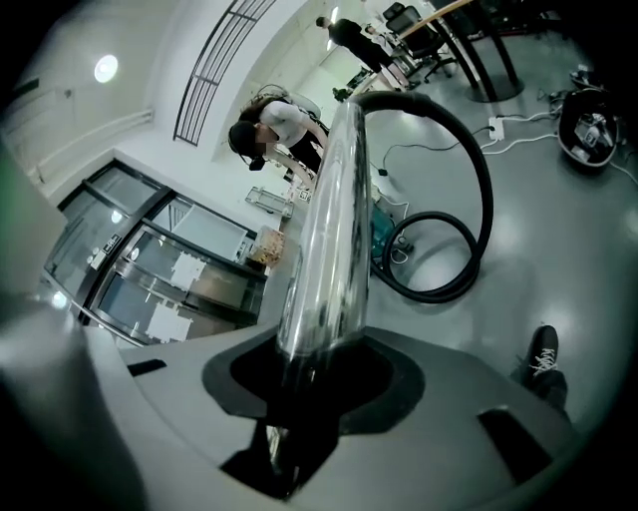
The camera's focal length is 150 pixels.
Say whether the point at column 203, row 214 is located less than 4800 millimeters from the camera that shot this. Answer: Yes
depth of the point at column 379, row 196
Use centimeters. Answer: 119.3 centimeters
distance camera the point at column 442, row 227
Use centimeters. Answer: 65.9 centimeters
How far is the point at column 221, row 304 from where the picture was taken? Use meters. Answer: 2.104 meters
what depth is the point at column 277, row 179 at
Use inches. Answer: 172.1 inches
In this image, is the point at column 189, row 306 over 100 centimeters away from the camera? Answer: Yes
